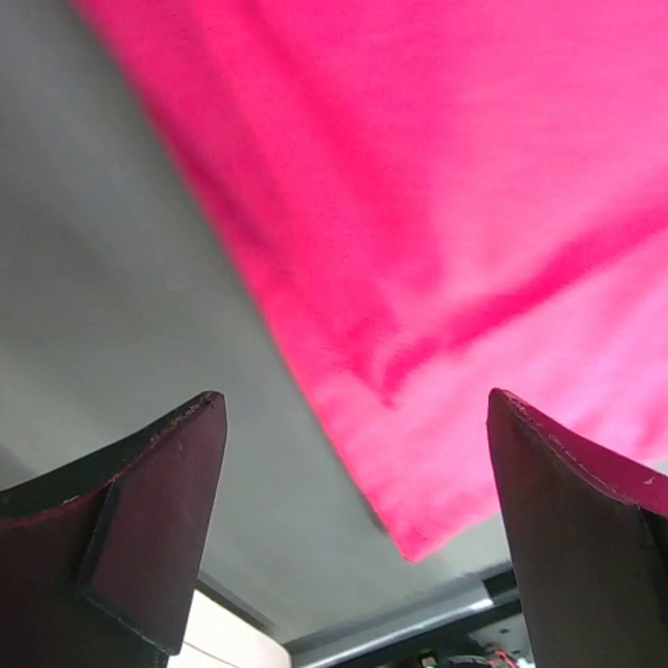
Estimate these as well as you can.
(1) Given the gripper's current pointing direction, how far ahead of the fingertips is the pink cloth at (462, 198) (inches)? No need to be exact. Format: JSON
Solution: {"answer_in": 2}
(2) Relative to my gripper, is the pink cloth on the left or the right? Format: JSON
Solution: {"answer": "right"}
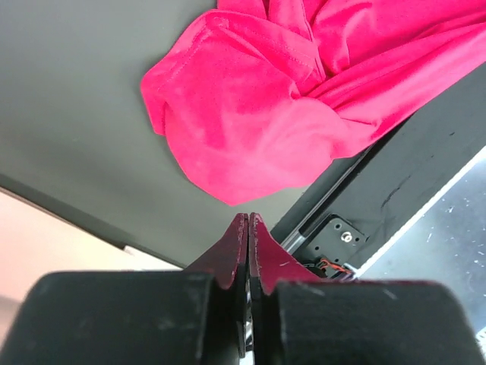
(3) Given the gripper's current pointing direction, how far ahead of the fingertips is the pink cloth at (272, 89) (inches)? No need to be exact. Format: JSON
Solution: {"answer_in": 5}
(4) Relative to my gripper, is the pink cloth on the left or the right? Format: JSON
Solution: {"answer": "right"}
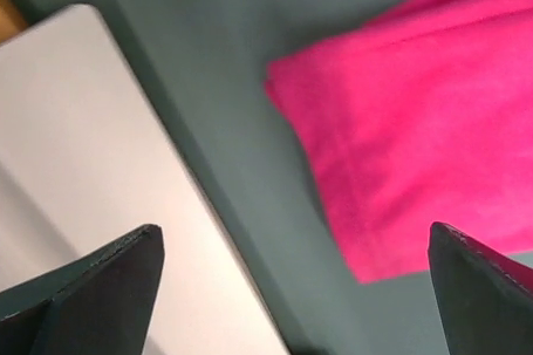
(5) Given the gripper's current pointing direction, how far ahead of the fingertips is the pink cloth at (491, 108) (inches)? No need to be exact. Format: JSON
Solution: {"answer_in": 3}
(6) Relative to my gripper, is the pink cloth on the left or the right? Format: JSON
Solution: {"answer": "right"}
